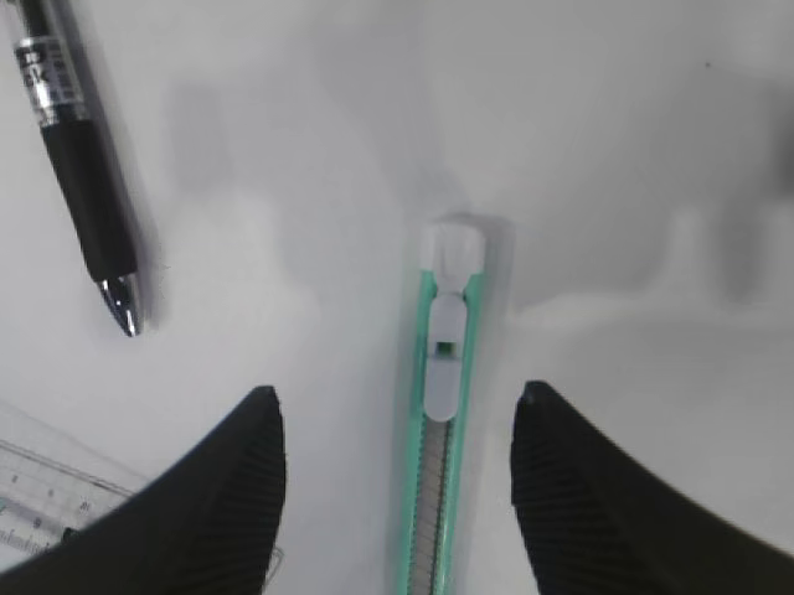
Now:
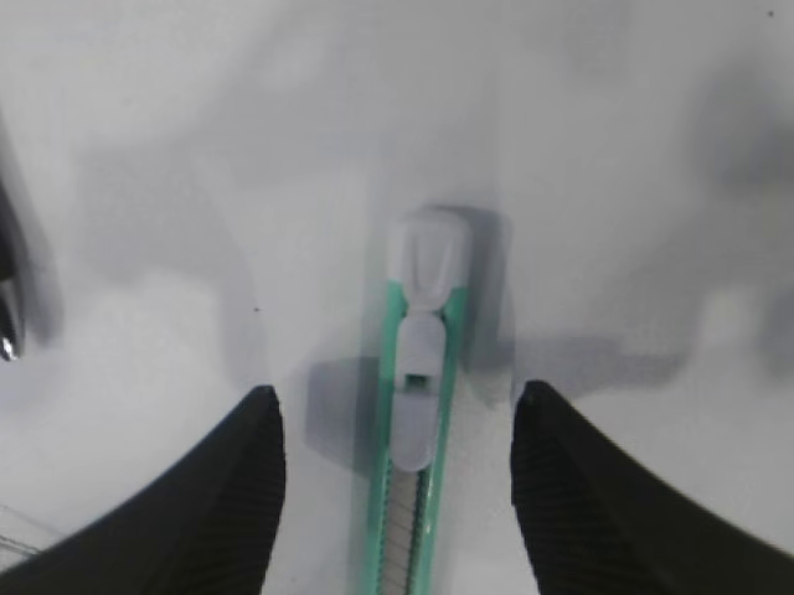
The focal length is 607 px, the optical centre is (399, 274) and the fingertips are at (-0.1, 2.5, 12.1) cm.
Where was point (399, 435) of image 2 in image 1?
[431, 393]
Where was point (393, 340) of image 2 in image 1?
[426, 316]
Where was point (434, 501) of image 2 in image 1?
[459, 451]
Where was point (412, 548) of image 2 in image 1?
[441, 491]
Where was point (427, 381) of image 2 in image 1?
[453, 347]
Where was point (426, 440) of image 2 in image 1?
[452, 397]
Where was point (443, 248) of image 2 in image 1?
[464, 243]
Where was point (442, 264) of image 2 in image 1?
[463, 257]
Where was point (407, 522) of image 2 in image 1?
[437, 468]
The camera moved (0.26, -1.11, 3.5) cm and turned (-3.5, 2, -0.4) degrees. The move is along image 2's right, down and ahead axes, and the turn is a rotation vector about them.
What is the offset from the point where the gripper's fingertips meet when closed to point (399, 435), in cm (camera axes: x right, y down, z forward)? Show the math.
Same point in image 1: (431, 393)
Lens distortion: small
Corrected for the turn = (431, 393) rotated by (3.5, -2, 0.4) degrees = (409, 355)
Parallax in y = 355 - 435 = -80 px
Pixels from centre = 355 - 274 = 81 px
Depth = (focal length * move down - pixels from centre * move ahead) / parallax = (607 * (-1.11) - 81 * 3.5) / (-80) = (-673.77 - 283.5) / (-80) = -957.27 / (-80) = 12.0 cm
Right of the camera = (x - centre x) * depth / focal length = (399 - 399) * 12.0 / 607 = 0.0 cm
Down from the camera = (y - centre y) * depth / focal length = (435 - 274) * 12.0 / 607 = 3.2 cm
Offset = (right, down, depth) - fingertips = (0.0, 3.2, 12.0) - (-0.1, 2.5, 12.1) = (0.1, 0.7, -0.1) cm
Between the fingers? yes
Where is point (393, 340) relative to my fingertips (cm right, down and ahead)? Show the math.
Same point in image 1: (426, 316)
Lens distortion: small
Corrected for the turn = (426, 316) rotated by (3.5, -2, 0.4) degrees = (405, 279)
Parallax in y = 279 - 340 = -61 px
Pixels from centre = 279 - 274 = 5 px
Depth = (focal length * move down - pixels from centre * move ahead) / parallax = (607 * (-1.11) - 5 * 3.5) / (-61) = (-673.77 - 17.5) / (-61) = -691.27 / (-61) = 11.3 cm
Right of the camera = (x - centre x) * depth / focal length = (393 - 399) * 11.3 / 607 = -0.1 cm
Down from the camera = (y - centre y) * depth / focal length = (340 - 274) * 11.3 / 607 = 1.2 cm
Offset = (right, down, depth) - fingertips = (-0.1, 1.2, 11.3) - (-0.1, 2.5, 12.1) = (0.0, -1.3, -0.8) cm
Between the fingers? maybe
